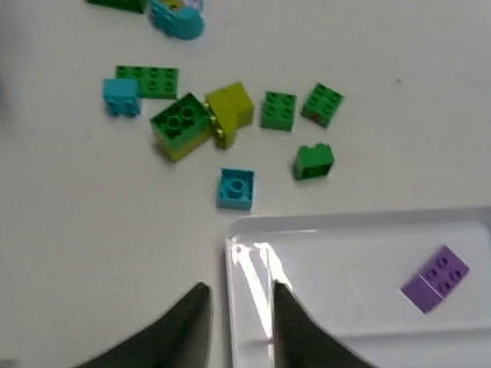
Suppose the robot spins its wrist half a turn around the camera's viewing axis. Would the purple lego at (443, 271) then appear left or right of the stepped green brick at (158, 80)?
=> Left.
Suppose the image is a map with north at the top. Is the purple lego at (443, 271) north of the stepped green brick at (158, 80)?
=> No.
A guess about which side of the stepped green brick at (158, 80) the purple lego at (443, 271) is on turned out correct. Which side was guessed, left or right?
=> Right.
